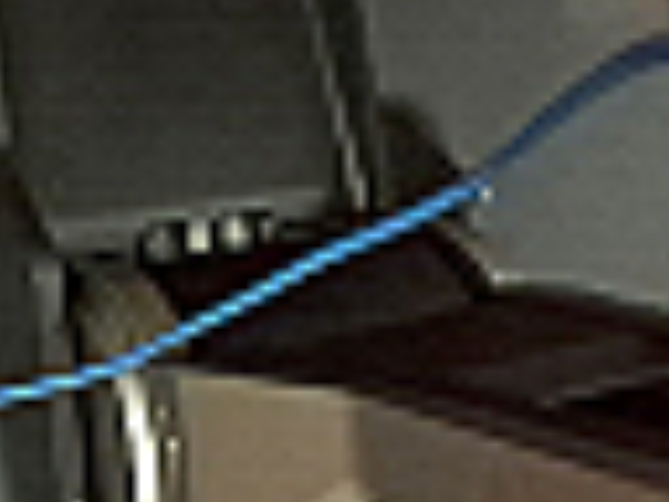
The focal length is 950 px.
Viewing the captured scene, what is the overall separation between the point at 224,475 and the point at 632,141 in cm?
36.3

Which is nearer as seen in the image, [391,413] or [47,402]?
[391,413]

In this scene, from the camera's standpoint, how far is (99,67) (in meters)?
0.436

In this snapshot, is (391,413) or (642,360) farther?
(642,360)

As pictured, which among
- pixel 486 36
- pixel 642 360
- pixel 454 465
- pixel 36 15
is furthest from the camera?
pixel 486 36

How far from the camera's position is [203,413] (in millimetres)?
300

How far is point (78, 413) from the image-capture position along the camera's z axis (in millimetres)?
338

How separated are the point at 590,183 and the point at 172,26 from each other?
0.246m

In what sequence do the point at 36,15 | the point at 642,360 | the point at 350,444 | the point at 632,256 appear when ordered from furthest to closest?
the point at 632,256, the point at 36,15, the point at 642,360, the point at 350,444

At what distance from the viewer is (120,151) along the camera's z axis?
1.425ft

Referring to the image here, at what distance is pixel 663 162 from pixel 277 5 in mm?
244

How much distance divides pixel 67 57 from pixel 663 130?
34.6 cm

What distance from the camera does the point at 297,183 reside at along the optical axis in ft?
1.577

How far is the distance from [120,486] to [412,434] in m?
0.136

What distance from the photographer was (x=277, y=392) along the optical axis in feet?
0.895

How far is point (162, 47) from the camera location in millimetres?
454

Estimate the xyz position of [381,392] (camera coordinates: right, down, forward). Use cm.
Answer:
(1.1, 3.5, 24.5)

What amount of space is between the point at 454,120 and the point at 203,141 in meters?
0.133

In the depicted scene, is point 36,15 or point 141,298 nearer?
point 141,298

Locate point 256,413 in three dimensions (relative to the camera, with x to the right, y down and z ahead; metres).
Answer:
(-0.024, 0.048, 0.282)

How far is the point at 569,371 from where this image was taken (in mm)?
275

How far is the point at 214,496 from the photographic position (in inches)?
11.97

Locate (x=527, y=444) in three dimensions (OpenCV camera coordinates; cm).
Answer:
(3.8, 3.9, 20.6)
